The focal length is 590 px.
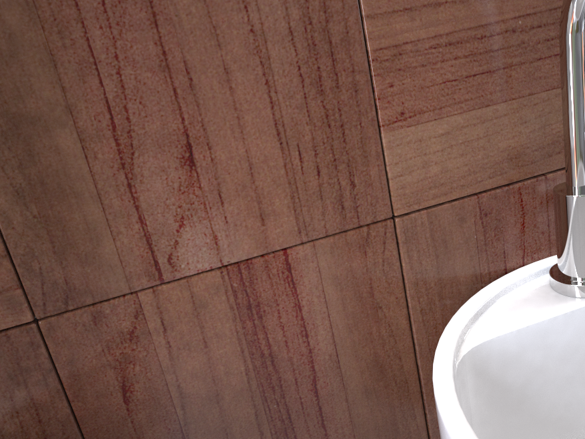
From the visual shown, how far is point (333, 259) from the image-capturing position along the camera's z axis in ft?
1.74

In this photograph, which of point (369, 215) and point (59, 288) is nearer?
point (59, 288)

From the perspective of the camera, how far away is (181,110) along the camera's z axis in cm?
47

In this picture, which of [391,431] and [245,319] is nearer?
[245,319]

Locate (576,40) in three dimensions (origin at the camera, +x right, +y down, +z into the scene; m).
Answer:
(0.23, -0.14, 0.47)

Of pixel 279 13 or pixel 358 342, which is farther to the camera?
pixel 358 342

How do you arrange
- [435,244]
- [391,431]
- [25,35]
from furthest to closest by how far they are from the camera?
[391,431] > [435,244] > [25,35]

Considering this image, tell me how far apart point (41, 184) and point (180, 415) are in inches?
9.4

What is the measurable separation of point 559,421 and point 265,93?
1.31 feet

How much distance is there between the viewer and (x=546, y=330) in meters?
0.51

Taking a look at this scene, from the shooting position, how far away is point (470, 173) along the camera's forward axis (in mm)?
540

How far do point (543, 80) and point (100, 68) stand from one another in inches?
15.0

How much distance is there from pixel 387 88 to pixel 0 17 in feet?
0.97

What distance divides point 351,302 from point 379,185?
0.11 metres

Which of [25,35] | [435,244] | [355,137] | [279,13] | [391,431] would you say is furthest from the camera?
[391,431]

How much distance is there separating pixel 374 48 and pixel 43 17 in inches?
9.9

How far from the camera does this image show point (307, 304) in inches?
21.2

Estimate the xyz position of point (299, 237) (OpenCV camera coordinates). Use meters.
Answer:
(0.01, 0.02, 0.52)

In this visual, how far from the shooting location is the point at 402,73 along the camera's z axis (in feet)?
1.64

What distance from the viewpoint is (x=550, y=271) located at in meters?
0.55

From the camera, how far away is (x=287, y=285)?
53 cm

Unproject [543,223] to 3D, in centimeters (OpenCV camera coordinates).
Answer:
(25, 0, 57)

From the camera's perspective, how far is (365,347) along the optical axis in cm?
56
